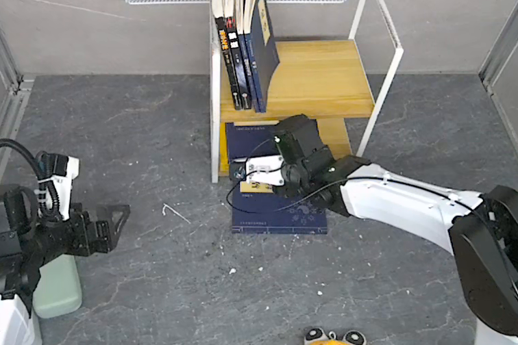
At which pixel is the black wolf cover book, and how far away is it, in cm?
(236, 46), 77.7 cm
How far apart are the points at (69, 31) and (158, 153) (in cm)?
36.1
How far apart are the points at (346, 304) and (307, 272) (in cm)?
8.5
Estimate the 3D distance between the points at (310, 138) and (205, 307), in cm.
36.8
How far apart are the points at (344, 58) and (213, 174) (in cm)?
34.8
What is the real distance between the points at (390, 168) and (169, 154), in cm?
47.8
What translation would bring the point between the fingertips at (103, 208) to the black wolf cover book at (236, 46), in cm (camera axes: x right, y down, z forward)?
21.3, -25.6, -2.5
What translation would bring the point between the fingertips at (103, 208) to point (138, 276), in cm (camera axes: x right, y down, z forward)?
3.7, 14.3, 10.4
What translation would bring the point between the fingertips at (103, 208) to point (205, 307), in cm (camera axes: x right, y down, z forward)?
16.1, 18.5, 7.1
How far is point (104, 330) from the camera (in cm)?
84.8
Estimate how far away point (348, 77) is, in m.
0.95
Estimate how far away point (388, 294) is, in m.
0.89
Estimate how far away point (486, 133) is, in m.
1.14
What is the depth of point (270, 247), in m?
0.95
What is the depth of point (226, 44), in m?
0.77
